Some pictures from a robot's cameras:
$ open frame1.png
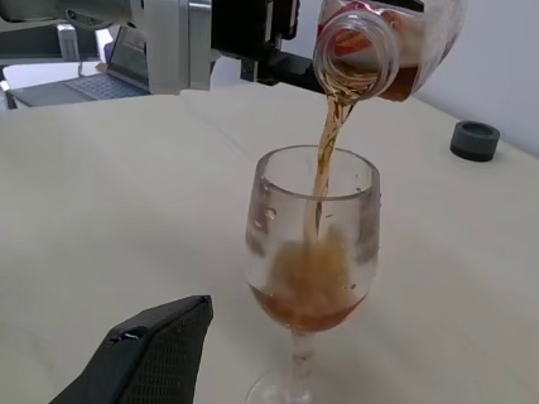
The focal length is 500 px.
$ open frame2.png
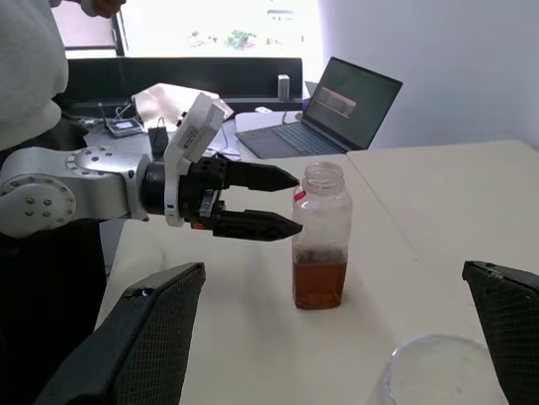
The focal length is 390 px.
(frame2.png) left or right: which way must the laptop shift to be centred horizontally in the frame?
left
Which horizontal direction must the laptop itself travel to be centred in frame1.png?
right
